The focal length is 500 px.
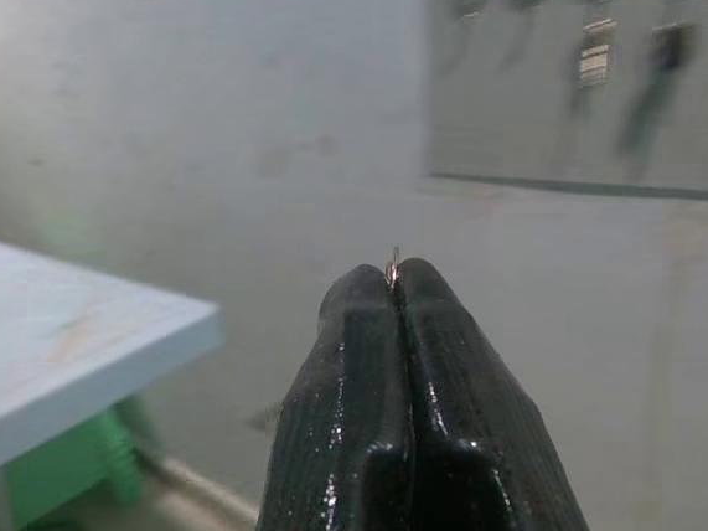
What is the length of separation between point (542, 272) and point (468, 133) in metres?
0.16

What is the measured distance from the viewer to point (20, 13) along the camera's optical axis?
920 mm

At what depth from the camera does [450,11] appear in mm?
489

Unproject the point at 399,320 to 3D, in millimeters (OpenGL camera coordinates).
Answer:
(7, -9, -78)

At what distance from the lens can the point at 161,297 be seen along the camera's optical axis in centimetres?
58.5

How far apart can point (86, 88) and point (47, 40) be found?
125mm

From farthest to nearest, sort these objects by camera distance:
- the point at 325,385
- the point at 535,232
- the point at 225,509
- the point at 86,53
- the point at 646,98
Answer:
1. the point at 225,509
2. the point at 86,53
3. the point at 535,232
4. the point at 646,98
5. the point at 325,385

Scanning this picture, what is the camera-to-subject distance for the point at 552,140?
0.47 meters

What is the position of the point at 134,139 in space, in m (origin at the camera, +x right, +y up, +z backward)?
(-0.383, 0.220, -0.862)

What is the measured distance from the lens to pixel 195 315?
0.54m

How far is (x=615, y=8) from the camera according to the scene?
40.9 cm

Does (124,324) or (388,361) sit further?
(124,324)

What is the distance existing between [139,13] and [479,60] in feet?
1.93

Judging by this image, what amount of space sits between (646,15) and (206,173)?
62.5 centimetres

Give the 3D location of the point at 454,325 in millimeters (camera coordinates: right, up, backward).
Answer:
(15, -9, -73)

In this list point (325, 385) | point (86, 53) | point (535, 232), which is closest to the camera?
point (325, 385)

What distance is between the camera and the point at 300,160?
67.8 cm

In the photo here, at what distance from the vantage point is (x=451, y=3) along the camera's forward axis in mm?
485

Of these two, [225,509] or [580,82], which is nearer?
[580,82]

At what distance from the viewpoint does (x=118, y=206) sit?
93.6cm

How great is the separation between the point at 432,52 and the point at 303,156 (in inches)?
9.05

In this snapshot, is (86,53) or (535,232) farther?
(86,53)

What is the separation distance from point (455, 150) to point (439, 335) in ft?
1.62
